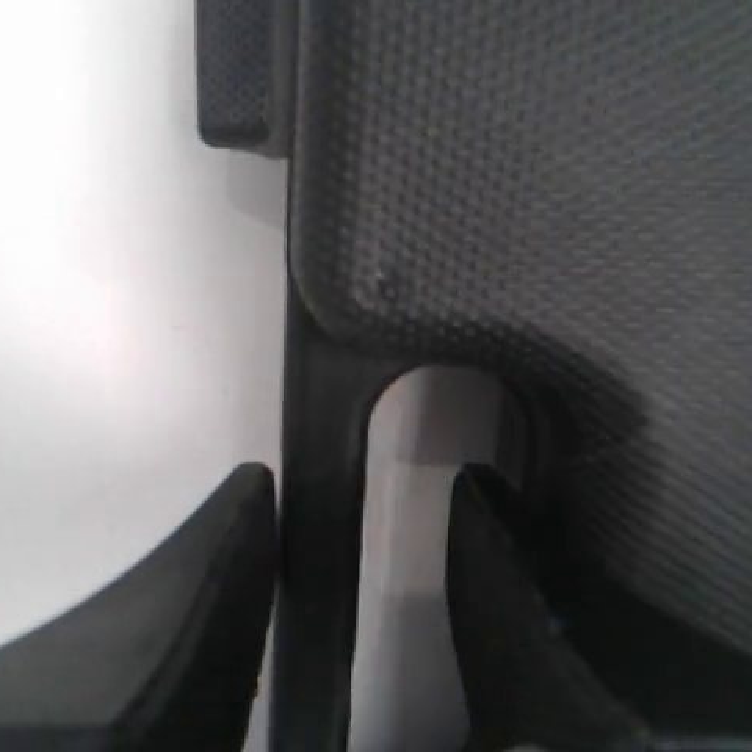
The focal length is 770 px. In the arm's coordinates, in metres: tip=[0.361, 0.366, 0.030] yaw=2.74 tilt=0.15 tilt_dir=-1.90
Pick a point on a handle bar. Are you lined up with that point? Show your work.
Handle bar: at (320, 533)
Going straight down, the gripper lands at: (364, 561)
Offset right in the image ≈ -0.007 m
Offset up in the image ≈ 0.007 m
Image right, in the arm's axes = (cos(yaw), sin(yaw)) = (cos(2.74), sin(2.74)) = (-0.920, 0.391)
Image up, in the arm's axes = (-sin(yaw), cos(yaw)) = (-0.391, -0.920)
Move = offset right × image right + offset up × image up = -0.007 × (-0.920, 0.391) + 0.007 × (-0.391, -0.920) = (0.004, -0.009) m
Target = tip + move = (0.361, 0.366) + (0.004, -0.009) = (0.365, 0.357) m
Distance to move = √(0.004² + (-0.009)²) = 0.010 m
Lined up (within 0.02 m)? 0.010 < 0.02, so yes
